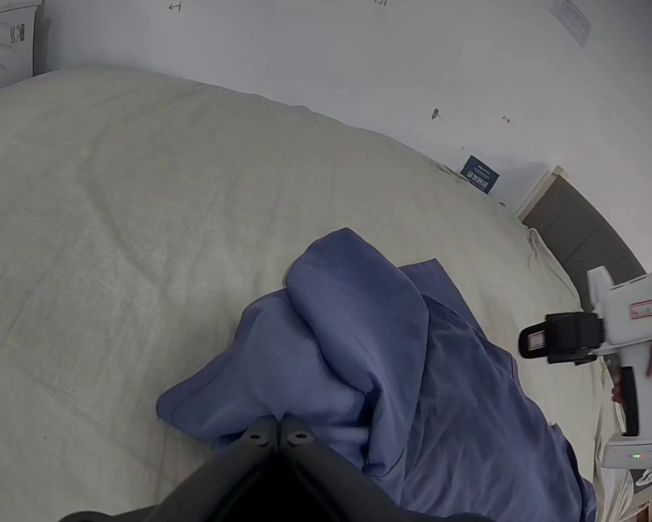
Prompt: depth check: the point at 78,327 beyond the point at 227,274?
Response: Nope

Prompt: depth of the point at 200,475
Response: ~5.7 centimeters

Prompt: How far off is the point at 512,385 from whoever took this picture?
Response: ~27.9 centimeters

